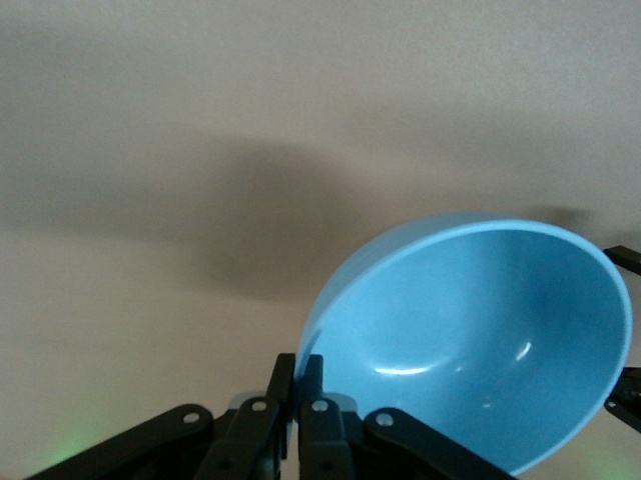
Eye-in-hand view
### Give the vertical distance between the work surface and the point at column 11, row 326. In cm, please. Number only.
0

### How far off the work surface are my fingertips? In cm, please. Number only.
17

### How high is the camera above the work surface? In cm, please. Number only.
29

